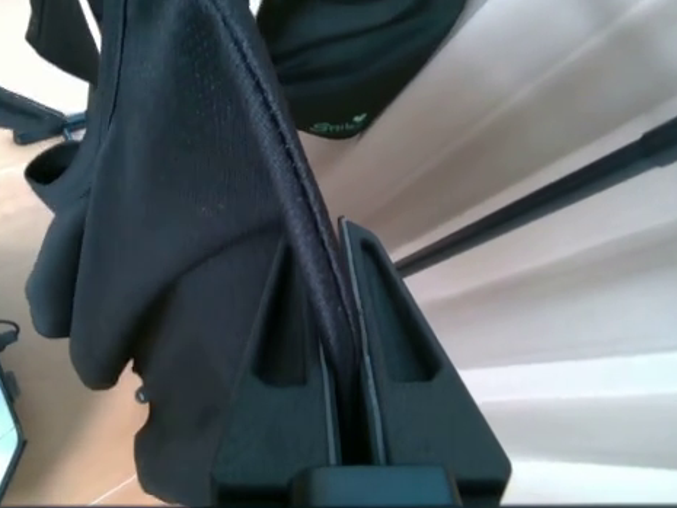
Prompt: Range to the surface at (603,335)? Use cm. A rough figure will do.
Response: 64

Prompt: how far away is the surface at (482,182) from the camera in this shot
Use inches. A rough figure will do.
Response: 28

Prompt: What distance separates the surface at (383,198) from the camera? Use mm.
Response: 897

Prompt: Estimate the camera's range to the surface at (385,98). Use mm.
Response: 686

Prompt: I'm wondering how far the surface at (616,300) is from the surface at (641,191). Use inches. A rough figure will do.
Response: 6

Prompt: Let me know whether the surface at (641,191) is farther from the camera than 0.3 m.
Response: yes

